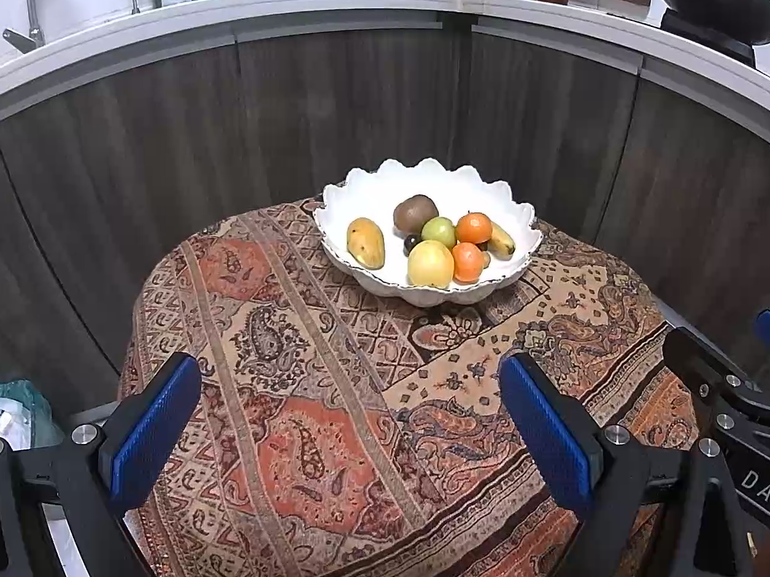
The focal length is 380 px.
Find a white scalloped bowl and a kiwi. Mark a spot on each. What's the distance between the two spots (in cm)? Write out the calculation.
White scalloped bowl: pixel (458, 191), depth ≈ 54.9 cm
Kiwi: pixel (414, 211), depth ≈ 49.1 cm
Offset across the image ≈ 8.7 cm
Depth offset = 54.9 - 49.1 = 5.8 cm
Straight-line distance = √(offset across the image² + depth offset²) = √(8.7² + 5.8²) = 10.5 cm
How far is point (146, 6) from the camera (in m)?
0.716
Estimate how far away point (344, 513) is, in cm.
23.9
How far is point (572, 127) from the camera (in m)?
0.516
